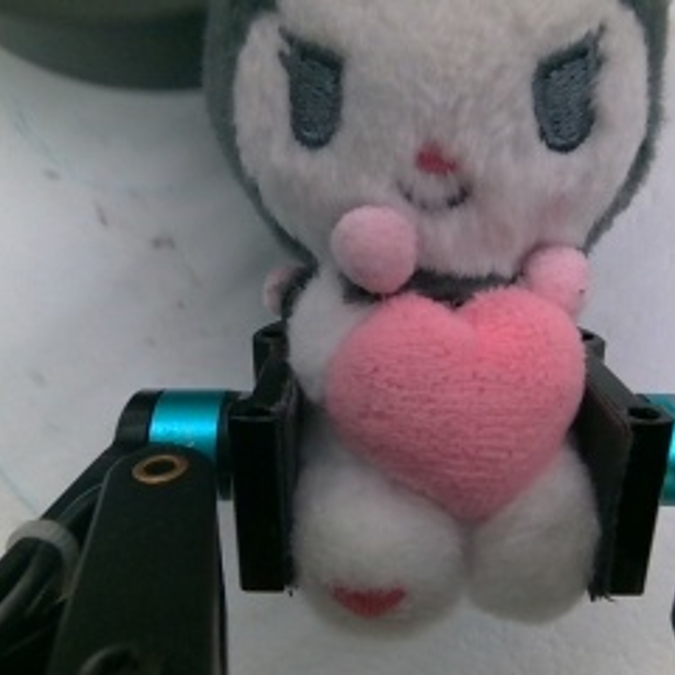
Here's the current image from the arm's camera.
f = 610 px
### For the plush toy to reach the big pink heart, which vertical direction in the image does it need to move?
down

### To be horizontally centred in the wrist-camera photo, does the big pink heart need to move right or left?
left

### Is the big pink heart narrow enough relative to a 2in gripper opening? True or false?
true

